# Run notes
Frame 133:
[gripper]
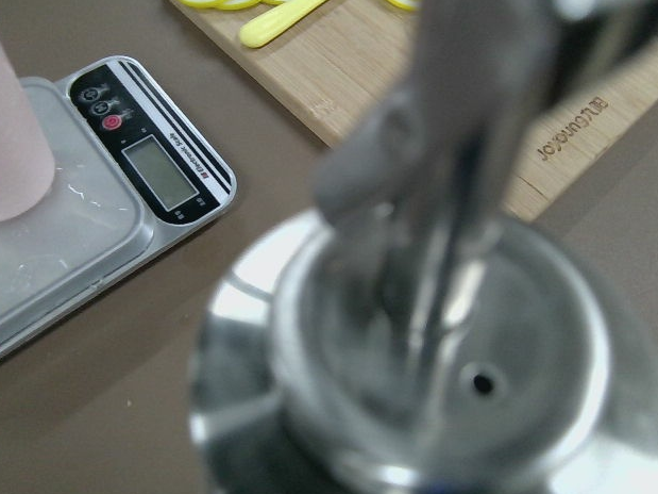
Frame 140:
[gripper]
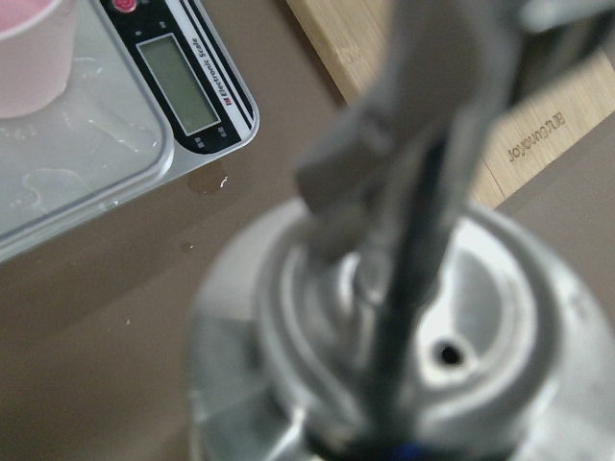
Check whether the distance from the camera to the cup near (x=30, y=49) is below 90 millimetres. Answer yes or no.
No
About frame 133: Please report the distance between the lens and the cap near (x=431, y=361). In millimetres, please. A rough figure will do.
104 millimetres
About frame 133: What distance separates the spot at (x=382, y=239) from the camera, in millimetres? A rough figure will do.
112 millimetres
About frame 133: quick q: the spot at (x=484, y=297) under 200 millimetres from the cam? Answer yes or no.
Yes
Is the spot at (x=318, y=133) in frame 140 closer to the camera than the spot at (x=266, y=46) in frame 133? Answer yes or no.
Yes
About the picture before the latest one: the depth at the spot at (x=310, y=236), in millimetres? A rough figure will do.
125 millimetres
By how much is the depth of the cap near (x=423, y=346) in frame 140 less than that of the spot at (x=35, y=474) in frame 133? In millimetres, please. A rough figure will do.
127 millimetres
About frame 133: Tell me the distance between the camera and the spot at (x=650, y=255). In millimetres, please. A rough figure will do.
298 millimetres
